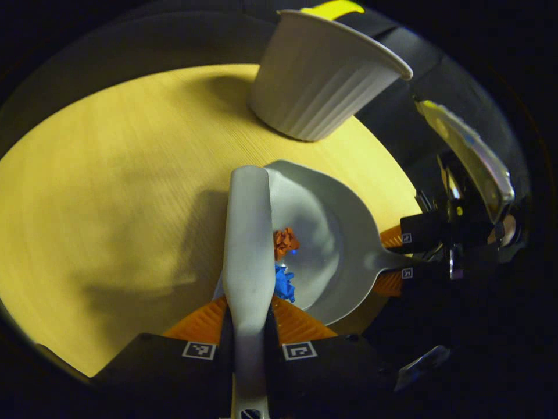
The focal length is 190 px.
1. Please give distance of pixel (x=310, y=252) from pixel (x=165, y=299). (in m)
about 0.166m
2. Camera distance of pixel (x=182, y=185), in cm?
about 18.8cm
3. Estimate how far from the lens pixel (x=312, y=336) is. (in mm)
about 82mm
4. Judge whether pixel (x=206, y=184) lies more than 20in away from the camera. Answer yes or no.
no
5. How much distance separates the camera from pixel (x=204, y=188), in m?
about 0.198m
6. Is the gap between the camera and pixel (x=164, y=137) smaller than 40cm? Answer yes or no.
yes
